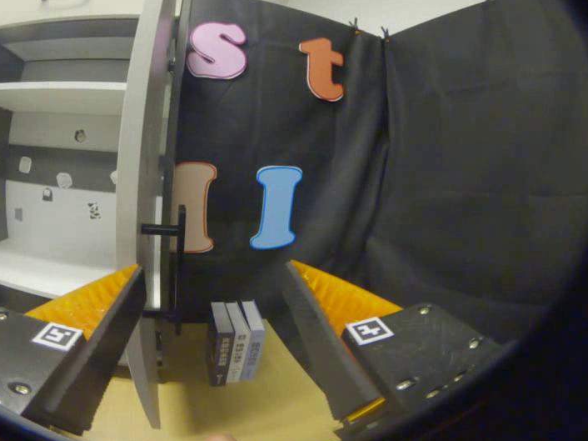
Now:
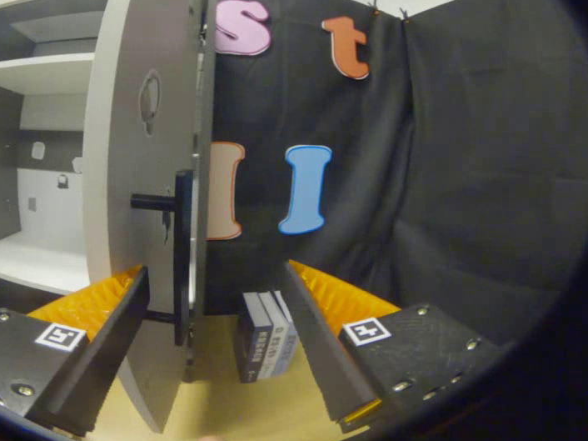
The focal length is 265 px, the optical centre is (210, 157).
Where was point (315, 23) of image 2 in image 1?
[292, 46]
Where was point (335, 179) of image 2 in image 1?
[306, 198]
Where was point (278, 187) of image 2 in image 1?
[250, 205]
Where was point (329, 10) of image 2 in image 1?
[308, 31]
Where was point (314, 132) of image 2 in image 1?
[286, 152]
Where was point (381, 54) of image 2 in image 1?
[357, 75]
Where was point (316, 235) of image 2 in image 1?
[287, 250]
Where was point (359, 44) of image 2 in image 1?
[335, 66]
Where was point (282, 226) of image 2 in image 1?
[253, 241]
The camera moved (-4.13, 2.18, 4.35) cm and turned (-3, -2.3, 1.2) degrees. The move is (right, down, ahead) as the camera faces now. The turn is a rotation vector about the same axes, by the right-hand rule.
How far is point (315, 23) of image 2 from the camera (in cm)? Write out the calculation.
In image 1: (292, 46)
Lens distortion: too large to triangulate
Estimated depth ≈ 71.3 cm
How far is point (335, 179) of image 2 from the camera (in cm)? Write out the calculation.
In image 1: (306, 198)
Lens distortion: too large to triangulate
Estimated depth ≈ 73.0 cm
